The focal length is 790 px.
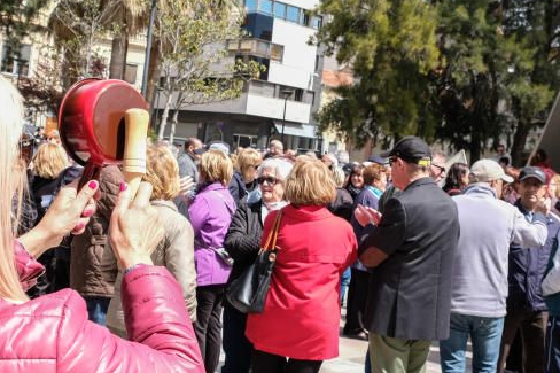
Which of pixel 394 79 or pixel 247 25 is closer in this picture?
pixel 394 79

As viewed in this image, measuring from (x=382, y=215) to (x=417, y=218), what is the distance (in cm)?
23

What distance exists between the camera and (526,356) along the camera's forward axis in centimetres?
687

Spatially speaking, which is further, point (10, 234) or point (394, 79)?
point (394, 79)

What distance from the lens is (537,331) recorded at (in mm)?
6825

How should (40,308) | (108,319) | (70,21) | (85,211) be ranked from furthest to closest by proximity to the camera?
(70,21) > (108,319) > (85,211) > (40,308)

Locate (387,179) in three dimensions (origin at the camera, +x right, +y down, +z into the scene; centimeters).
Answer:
(130, -9, 966)

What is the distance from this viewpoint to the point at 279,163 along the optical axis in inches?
254

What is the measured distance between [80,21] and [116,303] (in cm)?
2380

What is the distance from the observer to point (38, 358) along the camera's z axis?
4.36ft

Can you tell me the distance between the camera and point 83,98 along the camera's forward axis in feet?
5.20

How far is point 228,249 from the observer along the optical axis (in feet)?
17.6

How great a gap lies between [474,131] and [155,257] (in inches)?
1087

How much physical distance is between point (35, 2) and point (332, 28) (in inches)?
458

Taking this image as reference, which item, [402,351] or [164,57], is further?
[164,57]

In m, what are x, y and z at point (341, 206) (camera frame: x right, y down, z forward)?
(0.68, 0.21, 8.88)

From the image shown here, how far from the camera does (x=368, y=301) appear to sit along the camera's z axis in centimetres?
500

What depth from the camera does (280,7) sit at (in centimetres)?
4850

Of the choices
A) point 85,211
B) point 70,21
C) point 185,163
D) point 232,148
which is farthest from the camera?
point 232,148

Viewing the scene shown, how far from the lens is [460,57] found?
29.0 meters

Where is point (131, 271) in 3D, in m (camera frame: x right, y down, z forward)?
(-0.29, 0.16, 1.55)

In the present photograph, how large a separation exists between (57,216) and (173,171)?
3039mm

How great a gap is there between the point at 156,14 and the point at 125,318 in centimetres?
2629
